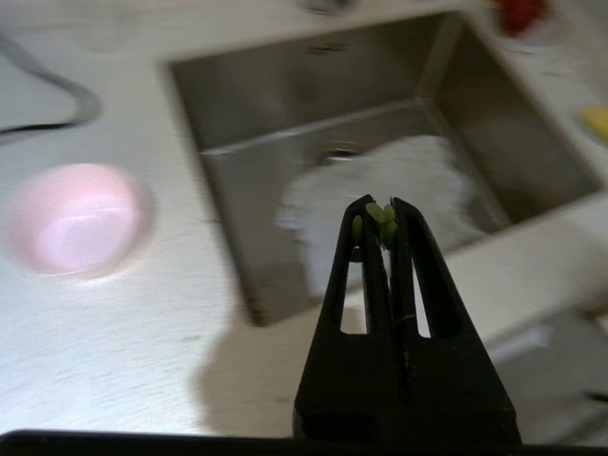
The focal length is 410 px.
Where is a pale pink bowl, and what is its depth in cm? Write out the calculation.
Position in the image: (76, 214)
Edge pixels: (67, 166), (86, 271)
Apparent size = √((86 - 67)² + (271 - 166)²) = 107 px
Physical size ≈ 10.8 cm
Distance from the camera = focal length · physical size / apparent size = 410 · 10.8 / 107 = 41.4 cm
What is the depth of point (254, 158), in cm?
76.0
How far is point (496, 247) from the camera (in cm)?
48.4
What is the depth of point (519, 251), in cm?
48.4
